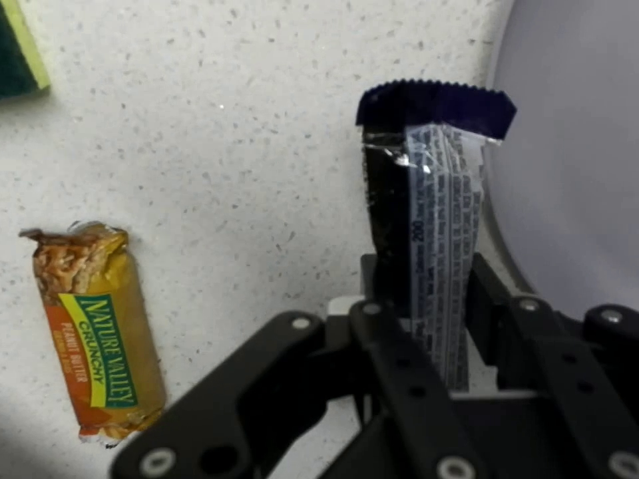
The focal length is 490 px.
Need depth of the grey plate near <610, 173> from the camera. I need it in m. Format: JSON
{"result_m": 0.203}
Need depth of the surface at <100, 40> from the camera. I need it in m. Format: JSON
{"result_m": 0.207}
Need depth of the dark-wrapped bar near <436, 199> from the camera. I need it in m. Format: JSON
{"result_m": 0.146}
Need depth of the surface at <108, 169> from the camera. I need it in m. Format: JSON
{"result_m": 0.227}
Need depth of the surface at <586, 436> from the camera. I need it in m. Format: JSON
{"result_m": 0.075}
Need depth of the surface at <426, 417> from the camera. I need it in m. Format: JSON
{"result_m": 0.082}
